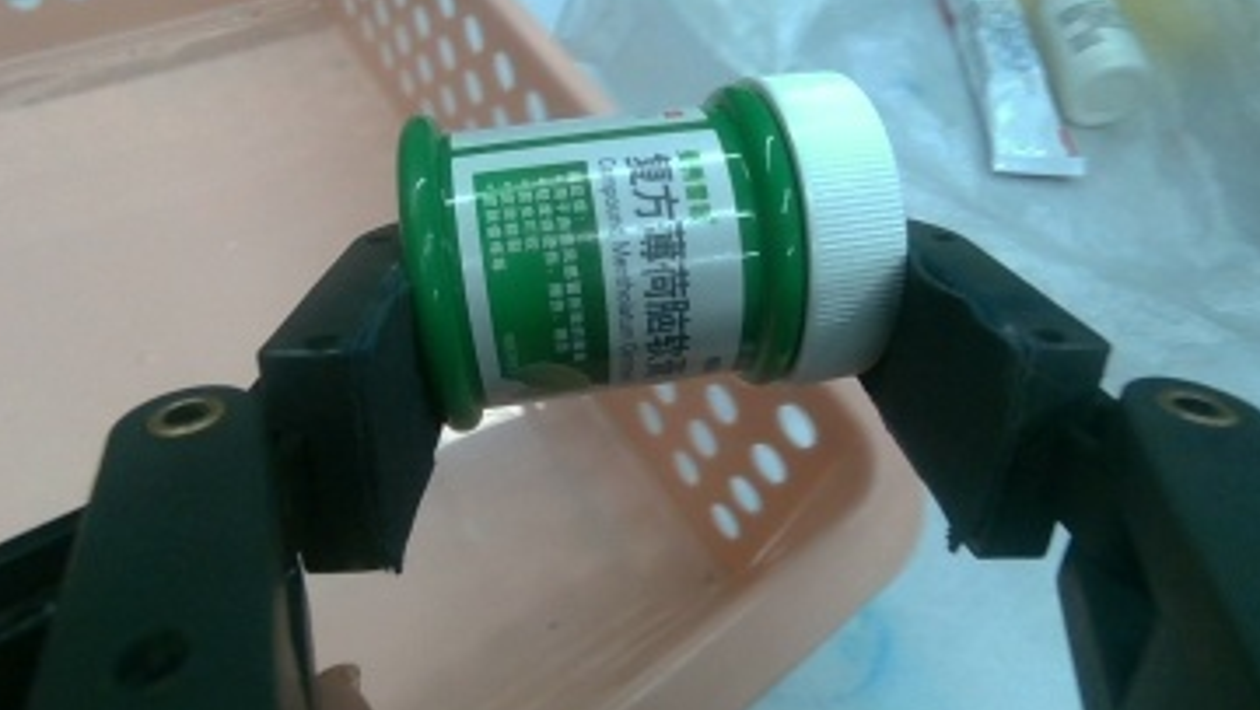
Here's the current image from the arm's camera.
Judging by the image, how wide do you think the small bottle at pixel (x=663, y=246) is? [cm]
approximately 3.2 centimeters
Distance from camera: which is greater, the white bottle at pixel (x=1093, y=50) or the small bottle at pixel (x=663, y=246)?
the white bottle
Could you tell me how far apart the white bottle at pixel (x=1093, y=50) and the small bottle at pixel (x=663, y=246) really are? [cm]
approximately 27.9 centimeters
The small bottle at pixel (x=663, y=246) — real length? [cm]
approximately 5.5 centimeters
